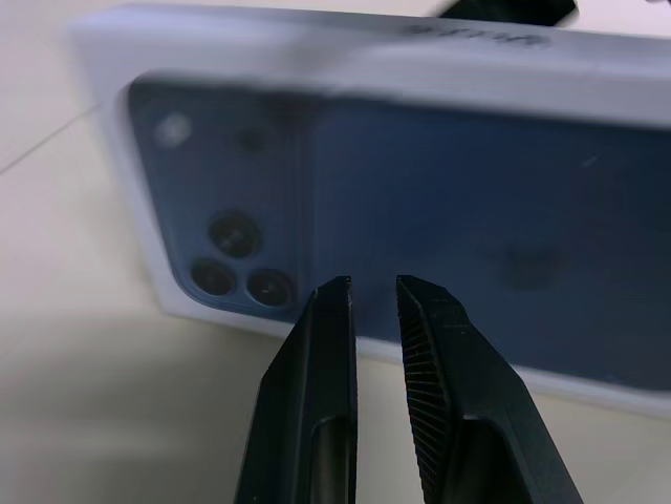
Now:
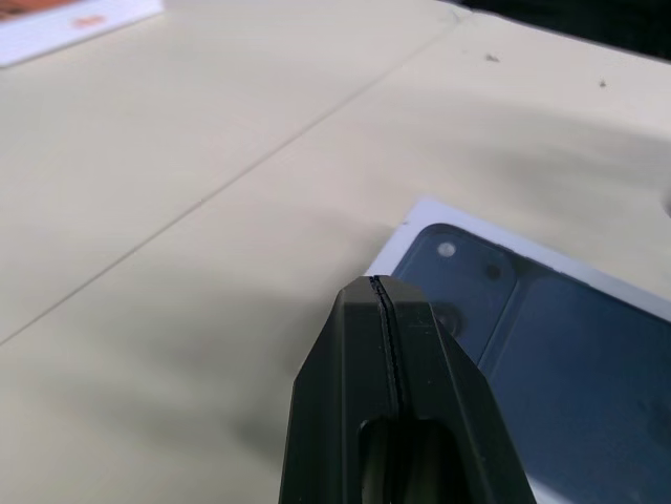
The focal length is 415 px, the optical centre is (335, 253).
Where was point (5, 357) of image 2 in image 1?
out of view
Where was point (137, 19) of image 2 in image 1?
out of view
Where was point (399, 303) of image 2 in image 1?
on the gripper
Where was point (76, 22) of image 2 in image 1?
out of view
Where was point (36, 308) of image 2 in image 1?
out of view
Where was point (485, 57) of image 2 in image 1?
out of view
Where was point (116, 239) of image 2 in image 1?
out of view
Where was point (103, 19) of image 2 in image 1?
out of view
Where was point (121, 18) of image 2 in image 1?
out of view
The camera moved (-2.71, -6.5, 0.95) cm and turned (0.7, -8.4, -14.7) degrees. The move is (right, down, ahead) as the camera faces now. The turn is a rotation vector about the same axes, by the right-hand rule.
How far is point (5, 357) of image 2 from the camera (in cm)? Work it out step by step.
In image 1: out of view, so can't triangulate
Depth ≈ 15.6 cm
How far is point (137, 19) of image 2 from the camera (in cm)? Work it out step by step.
In image 1: out of view, so can't triangulate
Depth ≈ 34.4 cm
